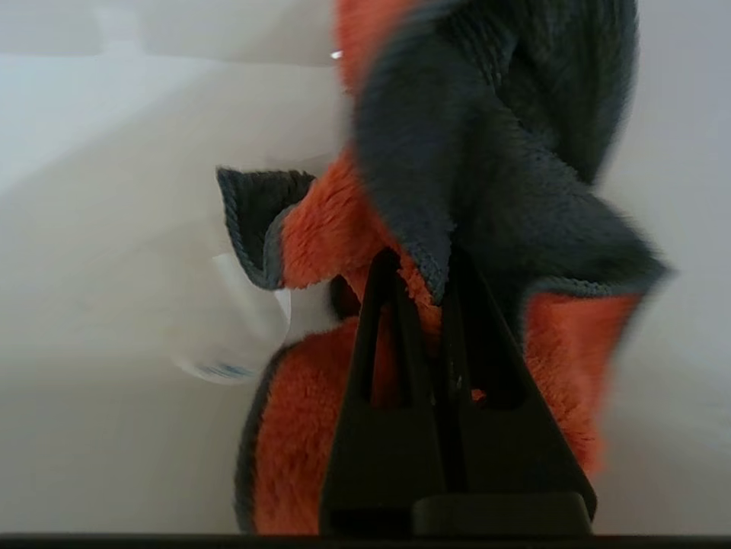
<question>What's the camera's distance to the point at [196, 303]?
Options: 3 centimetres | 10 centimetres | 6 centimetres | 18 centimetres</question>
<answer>18 centimetres</answer>
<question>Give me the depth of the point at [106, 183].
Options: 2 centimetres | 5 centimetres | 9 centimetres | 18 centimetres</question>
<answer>18 centimetres</answer>
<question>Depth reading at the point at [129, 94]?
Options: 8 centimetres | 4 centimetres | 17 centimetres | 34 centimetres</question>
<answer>17 centimetres</answer>
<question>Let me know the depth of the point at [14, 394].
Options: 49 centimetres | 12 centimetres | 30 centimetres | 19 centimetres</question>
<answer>19 centimetres</answer>
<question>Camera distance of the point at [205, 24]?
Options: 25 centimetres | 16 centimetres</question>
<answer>16 centimetres</answer>
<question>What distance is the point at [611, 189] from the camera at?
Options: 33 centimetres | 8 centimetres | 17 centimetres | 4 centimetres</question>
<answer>17 centimetres</answer>
